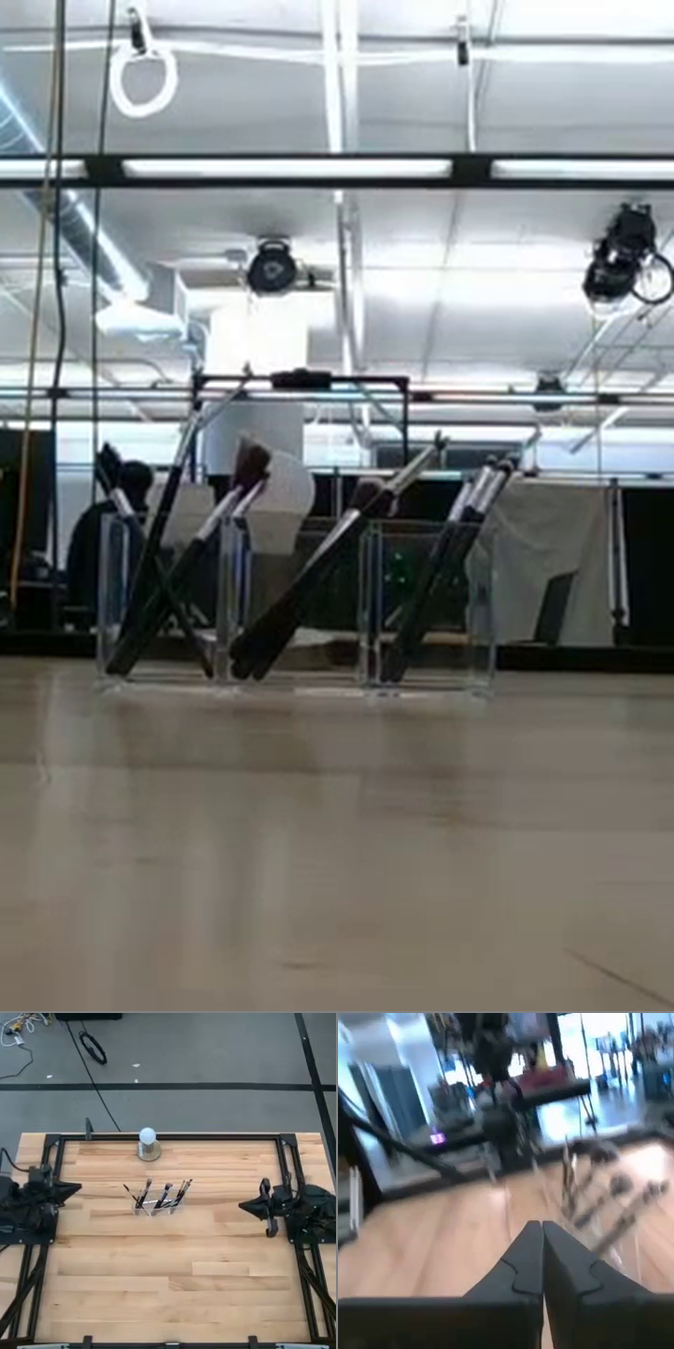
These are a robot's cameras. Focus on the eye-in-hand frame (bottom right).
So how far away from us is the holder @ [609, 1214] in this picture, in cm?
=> ~32.9 cm
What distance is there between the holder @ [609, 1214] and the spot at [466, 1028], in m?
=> ~0.465 m
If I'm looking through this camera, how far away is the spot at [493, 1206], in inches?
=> ~23.4 in
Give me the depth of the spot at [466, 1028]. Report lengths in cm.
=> ~59.1 cm
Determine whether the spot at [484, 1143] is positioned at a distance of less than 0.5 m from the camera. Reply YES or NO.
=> NO
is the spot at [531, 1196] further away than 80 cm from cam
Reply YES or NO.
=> NO
